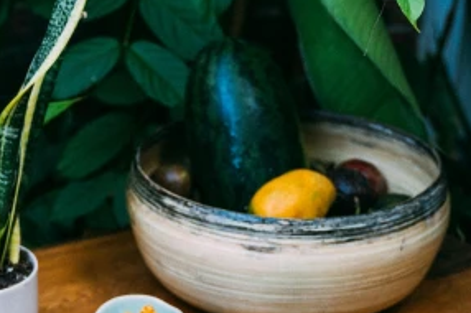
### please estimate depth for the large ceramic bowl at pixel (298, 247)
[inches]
51.7 inches, roughly.

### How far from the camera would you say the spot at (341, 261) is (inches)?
The depth is 51.9 inches.

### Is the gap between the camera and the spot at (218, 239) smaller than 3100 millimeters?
Yes.

